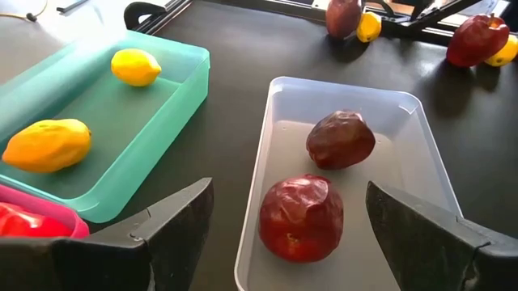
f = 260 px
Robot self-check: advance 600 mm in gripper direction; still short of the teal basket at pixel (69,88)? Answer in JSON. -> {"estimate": false}
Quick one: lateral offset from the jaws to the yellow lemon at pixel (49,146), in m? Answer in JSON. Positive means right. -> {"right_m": -0.227}
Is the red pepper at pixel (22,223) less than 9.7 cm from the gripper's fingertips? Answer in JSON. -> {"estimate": false}
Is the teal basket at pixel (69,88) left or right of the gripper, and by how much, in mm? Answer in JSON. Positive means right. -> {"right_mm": -280}
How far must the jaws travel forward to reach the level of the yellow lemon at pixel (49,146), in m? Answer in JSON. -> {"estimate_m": 0.152}
